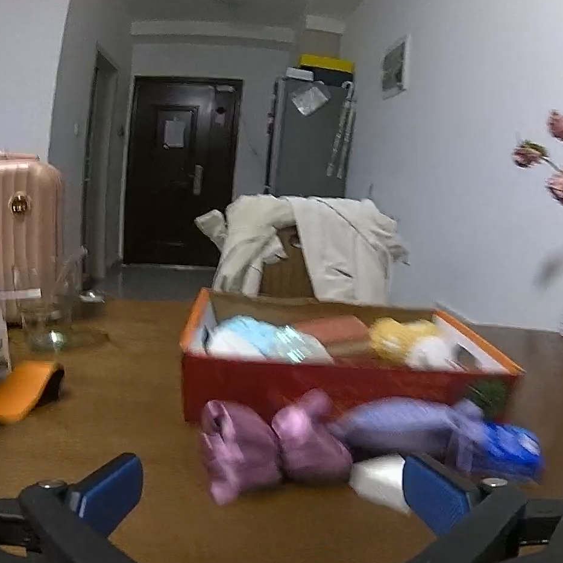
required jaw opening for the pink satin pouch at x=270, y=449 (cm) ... 5.3
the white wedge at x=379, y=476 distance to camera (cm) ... 31.5
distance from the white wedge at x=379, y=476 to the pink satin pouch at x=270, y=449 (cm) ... 8.3
